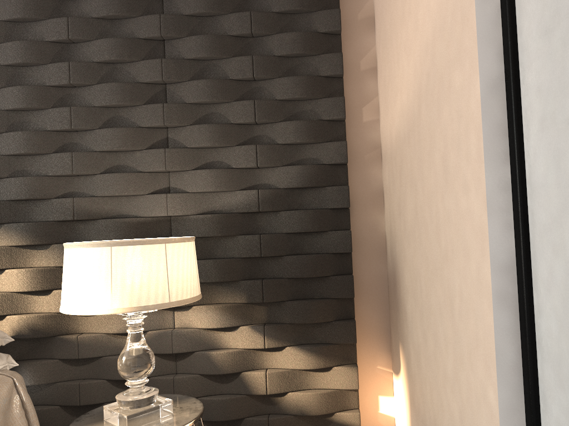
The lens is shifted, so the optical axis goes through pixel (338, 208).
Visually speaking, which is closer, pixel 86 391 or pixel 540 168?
pixel 540 168

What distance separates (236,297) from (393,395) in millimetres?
835

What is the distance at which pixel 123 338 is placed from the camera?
7.02 ft

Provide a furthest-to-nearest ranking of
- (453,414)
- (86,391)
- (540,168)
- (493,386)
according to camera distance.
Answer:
(86,391)
(453,414)
(493,386)
(540,168)

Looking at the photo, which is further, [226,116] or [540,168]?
[226,116]

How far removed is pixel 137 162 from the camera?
7.09 feet

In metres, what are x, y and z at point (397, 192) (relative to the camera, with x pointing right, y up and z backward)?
(0.22, 0.06, -1.80)

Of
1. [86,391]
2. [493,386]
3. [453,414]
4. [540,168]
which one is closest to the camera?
[540,168]

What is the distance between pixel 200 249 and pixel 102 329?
0.54 metres

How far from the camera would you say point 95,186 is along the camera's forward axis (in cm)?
215

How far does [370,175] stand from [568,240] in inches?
65.0

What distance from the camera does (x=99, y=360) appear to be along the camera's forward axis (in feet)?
6.98

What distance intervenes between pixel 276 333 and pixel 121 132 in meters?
1.11

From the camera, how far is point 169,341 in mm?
2112

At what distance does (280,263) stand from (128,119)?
36.7 inches

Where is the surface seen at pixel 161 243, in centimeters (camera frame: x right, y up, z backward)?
(-58, -12, -161)

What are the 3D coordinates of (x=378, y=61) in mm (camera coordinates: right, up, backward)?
(181, 664, -2206)

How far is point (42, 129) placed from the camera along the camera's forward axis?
2.16 m

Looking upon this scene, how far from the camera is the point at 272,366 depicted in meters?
2.16

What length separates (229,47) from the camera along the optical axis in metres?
2.18

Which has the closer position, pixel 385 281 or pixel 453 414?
pixel 453 414

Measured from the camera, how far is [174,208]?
2.14 meters

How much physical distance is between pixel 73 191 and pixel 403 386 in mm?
1636
